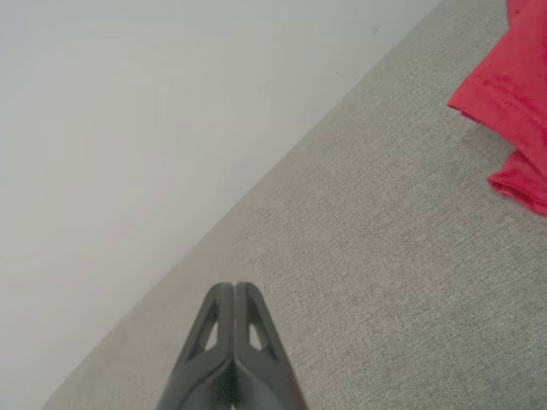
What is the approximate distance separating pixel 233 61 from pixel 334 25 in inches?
5.54

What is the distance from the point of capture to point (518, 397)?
16.5cm

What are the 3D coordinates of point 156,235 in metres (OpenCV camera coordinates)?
(-0.191, 0.050, 0.682)

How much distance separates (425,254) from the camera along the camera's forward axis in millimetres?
230

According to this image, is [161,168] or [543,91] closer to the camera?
[543,91]

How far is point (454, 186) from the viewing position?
0.242 m

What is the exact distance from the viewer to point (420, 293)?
0.715ft

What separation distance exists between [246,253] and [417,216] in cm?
16.1

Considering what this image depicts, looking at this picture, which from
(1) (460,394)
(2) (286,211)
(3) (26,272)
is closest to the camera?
(1) (460,394)

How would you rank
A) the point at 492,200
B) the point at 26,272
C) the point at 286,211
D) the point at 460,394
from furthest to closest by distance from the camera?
the point at 26,272 → the point at 286,211 → the point at 492,200 → the point at 460,394

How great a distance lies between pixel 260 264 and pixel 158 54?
371 millimetres

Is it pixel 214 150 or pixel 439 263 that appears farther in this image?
pixel 214 150

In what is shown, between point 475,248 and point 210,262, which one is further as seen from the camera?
point 210,262

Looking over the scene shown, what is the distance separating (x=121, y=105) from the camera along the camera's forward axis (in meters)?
0.595

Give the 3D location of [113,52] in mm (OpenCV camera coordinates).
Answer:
(-213, -205, 558)

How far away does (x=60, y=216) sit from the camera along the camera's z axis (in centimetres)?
63.7

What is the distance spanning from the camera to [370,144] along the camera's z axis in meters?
0.324

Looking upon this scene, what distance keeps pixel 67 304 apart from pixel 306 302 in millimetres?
545

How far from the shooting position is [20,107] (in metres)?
0.572

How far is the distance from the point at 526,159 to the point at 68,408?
0.557 metres

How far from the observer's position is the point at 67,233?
63.9cm

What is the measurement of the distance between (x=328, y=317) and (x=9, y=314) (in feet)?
2.021

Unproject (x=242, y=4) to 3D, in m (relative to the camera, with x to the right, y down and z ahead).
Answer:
(-0.040, -0.256, 0.553)
